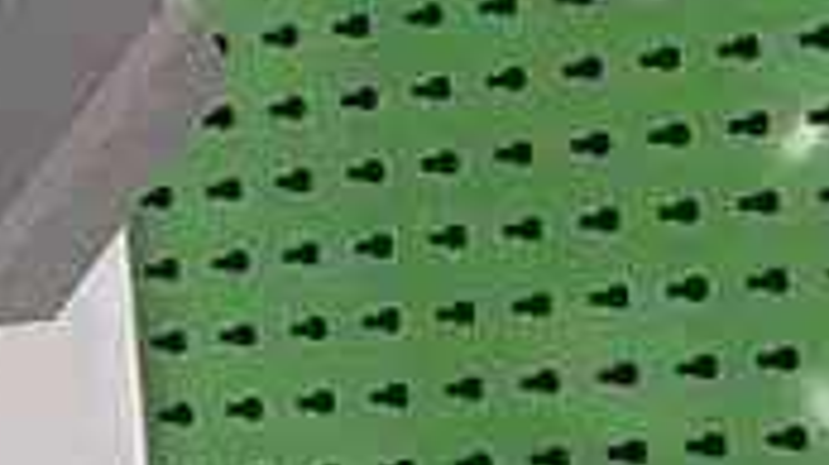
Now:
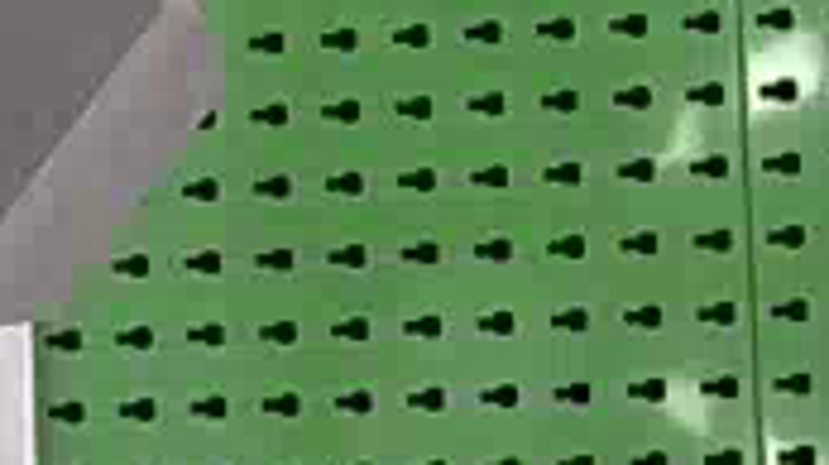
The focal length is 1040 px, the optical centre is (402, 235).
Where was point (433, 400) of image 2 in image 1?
[549, 384]
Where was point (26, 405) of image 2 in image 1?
[134, 408]
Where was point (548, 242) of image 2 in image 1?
[659, 208]
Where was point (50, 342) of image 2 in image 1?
[155, 344]
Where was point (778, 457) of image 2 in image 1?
out of view
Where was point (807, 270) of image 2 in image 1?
out of view
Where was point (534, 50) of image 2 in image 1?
[630, 8]
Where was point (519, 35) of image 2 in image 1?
out of view
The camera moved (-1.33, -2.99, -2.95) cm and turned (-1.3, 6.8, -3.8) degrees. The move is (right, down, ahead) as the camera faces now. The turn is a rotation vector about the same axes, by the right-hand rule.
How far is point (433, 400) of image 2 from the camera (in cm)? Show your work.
In image 1: (549, 384)
Lens distortion: small
With the camera's turn undone = (549, 384) rotated by (1.3, -6.8, 3.8) degrees = (415, 364)
Disparity in y = 364 - 400 = -36 px
Pixels from centre = 364 - 235 = 129 px
Depth = (focal length × move down - pixels from centre × move ahead) / disparity = (1040 × (-2.99) - 129 × (-2.95)) / (-36) = (-3109.6 - (-380.55)) / (-36) = -2729.05 / (-36) = 75.8 cm
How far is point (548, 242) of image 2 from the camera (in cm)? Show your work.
In image 1: (659, 208)
Lens distortion: small
With the camera's turn undone = (659, 208) rotated by (1.3, -6.8, 3.8) degrees = (533, 198)
Disparity in y = 198 - 242 = -44 px
Pixels from centre = 198 - 235 = -37 px
Depth = (focal length × move down - pixels from centre × move ahead) / disparity = (1040 × (-2.99) - (-37) × (-2.95)) / (-44) = (-3109.6 - 109.15) / (-44) = -3218.75 / (-44) = 73.2 cm
